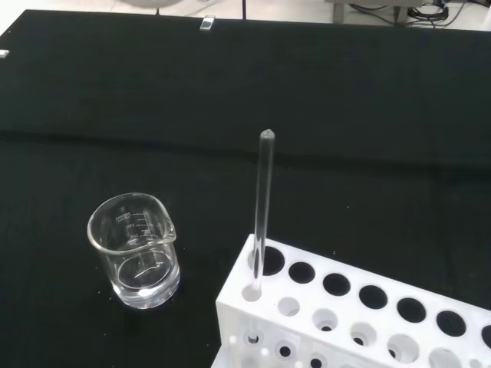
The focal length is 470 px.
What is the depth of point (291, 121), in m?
0.632
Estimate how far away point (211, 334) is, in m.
0.433
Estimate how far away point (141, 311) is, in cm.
45.0
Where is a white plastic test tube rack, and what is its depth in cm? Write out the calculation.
Location: (324, 313)
Opposite edges: (216, 301), (456, 301)
Size in pixels = 456 − 216 = 240 px
Real size ≈ 18.1 cm
Distance = focal length × real size ÷ size in pixels = 470 × 18.1 ÷ 240 = 35.4 cm
